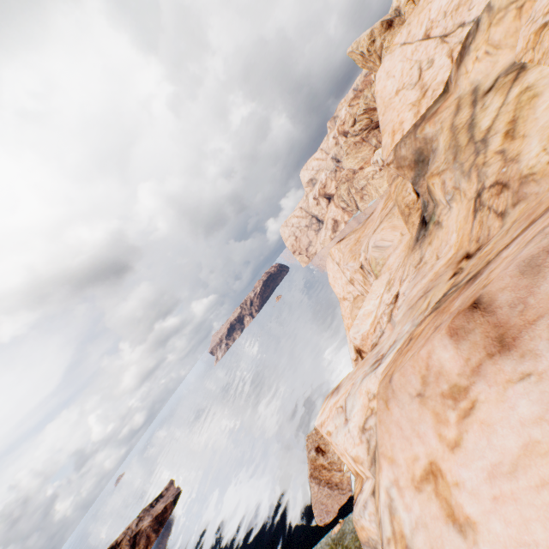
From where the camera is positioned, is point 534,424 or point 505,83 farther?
point 505,83

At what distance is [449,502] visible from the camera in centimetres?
293

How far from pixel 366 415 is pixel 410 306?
4.35 m

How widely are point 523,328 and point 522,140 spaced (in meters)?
7.76

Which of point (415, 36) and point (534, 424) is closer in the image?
point (534, 424)

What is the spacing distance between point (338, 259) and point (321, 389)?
3281 cm

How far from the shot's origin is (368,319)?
18.0 m

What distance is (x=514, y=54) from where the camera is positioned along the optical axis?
9781 millimetres

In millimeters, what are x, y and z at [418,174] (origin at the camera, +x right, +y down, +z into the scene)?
(7373, -5128, 14086)

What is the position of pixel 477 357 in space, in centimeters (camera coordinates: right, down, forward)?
(238, 97, 322)

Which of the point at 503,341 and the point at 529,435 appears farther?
the point at 503,341

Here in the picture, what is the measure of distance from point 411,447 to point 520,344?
1993 millimetres

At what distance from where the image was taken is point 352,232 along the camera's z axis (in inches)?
1266

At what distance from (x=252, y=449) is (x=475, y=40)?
73.9 meters

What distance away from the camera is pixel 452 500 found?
290cm

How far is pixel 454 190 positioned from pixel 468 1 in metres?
16.7

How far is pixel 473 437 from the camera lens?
9.53 ft

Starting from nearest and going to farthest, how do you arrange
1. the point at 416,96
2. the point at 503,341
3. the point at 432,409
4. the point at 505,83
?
the point at 503,341 < the point at 432,409 < the point at 505,83 < the point at 416,96

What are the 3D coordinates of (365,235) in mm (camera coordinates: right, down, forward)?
(8809, -3764, 26469)

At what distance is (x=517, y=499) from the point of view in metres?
2.30

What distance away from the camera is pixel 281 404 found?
66688mm

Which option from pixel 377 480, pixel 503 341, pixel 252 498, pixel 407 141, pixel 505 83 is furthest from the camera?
pixel 252 498

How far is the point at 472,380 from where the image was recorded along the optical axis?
3180mm
